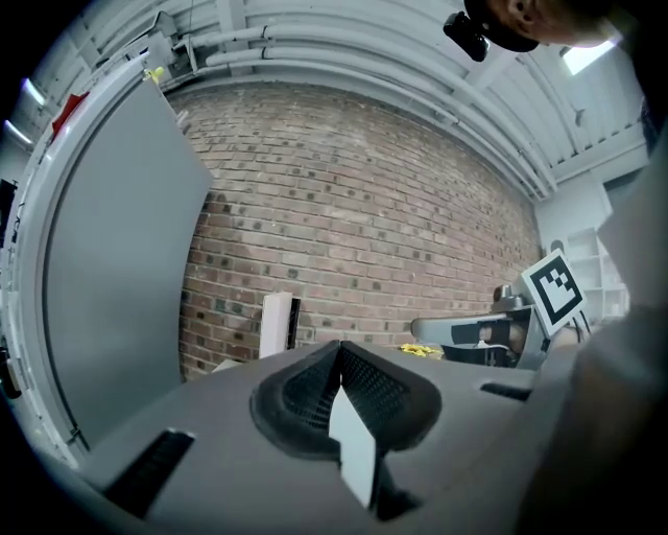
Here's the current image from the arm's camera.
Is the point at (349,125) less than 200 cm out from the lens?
yes
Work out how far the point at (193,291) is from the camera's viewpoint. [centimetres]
52.7 cm
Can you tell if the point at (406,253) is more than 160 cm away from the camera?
no
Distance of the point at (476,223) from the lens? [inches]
33.7 in
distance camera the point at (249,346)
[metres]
0.549 m
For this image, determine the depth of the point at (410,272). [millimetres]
711 mm
